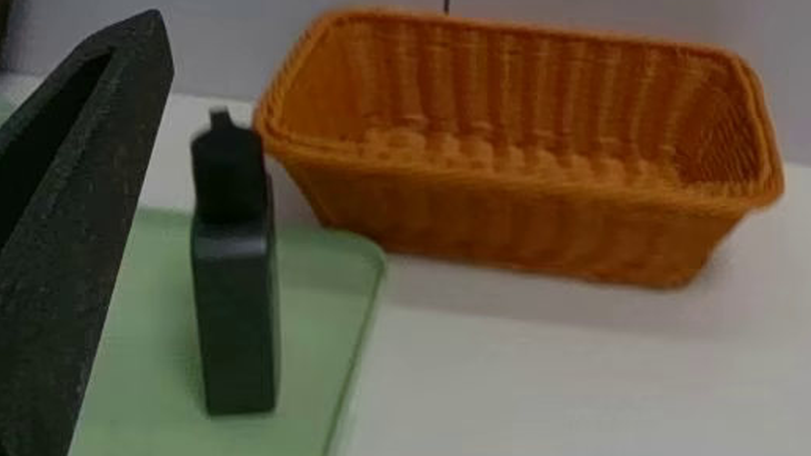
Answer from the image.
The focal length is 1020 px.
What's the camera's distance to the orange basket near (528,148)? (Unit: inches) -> 27.5 in
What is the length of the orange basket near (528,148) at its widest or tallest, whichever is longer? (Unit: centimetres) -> 28.0 cm
